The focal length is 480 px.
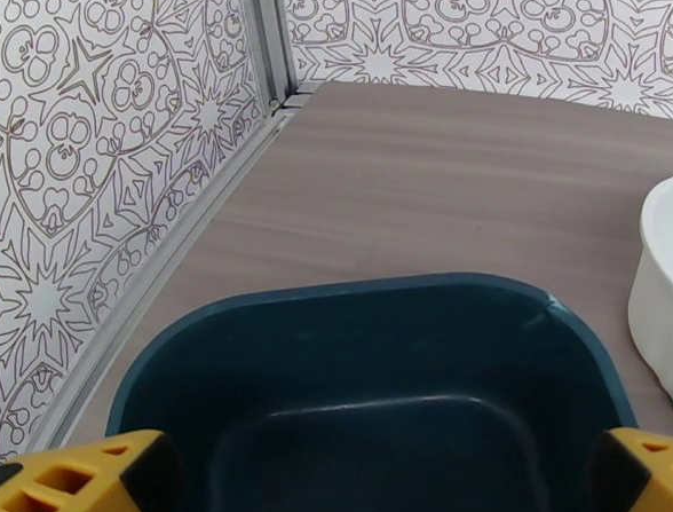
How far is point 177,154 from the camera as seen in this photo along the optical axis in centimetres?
37.9

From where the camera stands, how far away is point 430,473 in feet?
0.59

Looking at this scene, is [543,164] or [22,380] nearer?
[22,380]

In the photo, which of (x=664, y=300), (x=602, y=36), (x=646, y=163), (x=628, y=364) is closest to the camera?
(x=664, y=300)

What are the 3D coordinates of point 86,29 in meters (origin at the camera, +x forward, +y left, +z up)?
(0.261, 0.171, 0.149)

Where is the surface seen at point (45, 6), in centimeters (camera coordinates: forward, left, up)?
(22.3, 18.5, 15.1)

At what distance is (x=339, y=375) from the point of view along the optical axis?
0.20 metres

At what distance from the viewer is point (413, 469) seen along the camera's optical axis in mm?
182

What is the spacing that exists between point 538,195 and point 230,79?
0.30 meters

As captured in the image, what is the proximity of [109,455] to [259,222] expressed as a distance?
9.31 inches

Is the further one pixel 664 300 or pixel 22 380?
pixel 22 380

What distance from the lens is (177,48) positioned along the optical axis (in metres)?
0.35

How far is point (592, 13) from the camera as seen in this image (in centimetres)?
33.6

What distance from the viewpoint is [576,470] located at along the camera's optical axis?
134mm

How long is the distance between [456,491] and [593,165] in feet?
0.84

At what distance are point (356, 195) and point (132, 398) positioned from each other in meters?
0.20

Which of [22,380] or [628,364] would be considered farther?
[22,380]

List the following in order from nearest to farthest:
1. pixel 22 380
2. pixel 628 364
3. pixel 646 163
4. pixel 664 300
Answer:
pixel 664 300
pixel 628 364
pixel 22 380
pixel 646 163

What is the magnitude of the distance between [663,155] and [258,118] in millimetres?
390

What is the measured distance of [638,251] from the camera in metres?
0.25

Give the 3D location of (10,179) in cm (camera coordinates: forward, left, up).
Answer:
(23.1, 19.5, 4.3)

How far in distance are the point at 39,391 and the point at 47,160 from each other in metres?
0.15

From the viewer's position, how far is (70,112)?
267mm
